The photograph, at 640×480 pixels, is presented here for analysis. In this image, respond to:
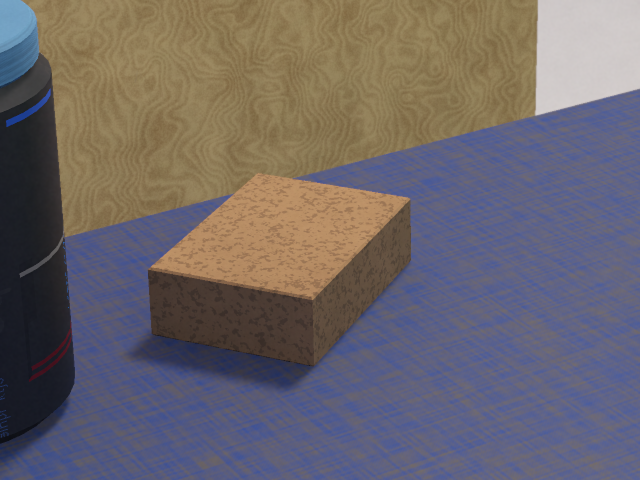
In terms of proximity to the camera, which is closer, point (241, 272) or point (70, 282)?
point (241, 272)

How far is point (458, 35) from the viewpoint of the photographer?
130.6cm

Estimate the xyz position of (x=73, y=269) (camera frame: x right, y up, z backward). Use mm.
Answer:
(-98, -12, -889)

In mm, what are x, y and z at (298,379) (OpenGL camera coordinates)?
(-8, -50, -804)

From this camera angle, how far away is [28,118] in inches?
28.62

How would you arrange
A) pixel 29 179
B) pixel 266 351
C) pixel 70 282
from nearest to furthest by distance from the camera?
pixel 29 179, pixel 266 351, pixel 70 282

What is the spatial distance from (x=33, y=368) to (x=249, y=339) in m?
0.093

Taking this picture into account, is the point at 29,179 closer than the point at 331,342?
Yes

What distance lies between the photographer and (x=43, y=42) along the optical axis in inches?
45.92

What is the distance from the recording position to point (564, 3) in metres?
3.042

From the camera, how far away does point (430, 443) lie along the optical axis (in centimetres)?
76.2

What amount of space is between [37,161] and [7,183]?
1.5 centimetres

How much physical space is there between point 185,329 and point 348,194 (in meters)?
0.094

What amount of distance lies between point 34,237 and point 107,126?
1.530ft

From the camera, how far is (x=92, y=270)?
888 millimetres

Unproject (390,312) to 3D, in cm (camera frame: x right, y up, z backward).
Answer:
(2.7, -2.8, -85.0)

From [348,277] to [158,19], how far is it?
1.325 ft

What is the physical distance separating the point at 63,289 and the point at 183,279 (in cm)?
6.2

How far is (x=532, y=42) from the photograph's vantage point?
1.337 m

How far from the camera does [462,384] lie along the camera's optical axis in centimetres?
79.8

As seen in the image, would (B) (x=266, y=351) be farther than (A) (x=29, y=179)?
Yes

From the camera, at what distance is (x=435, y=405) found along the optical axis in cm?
78.5

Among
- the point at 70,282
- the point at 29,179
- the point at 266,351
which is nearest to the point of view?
the point at 29,179
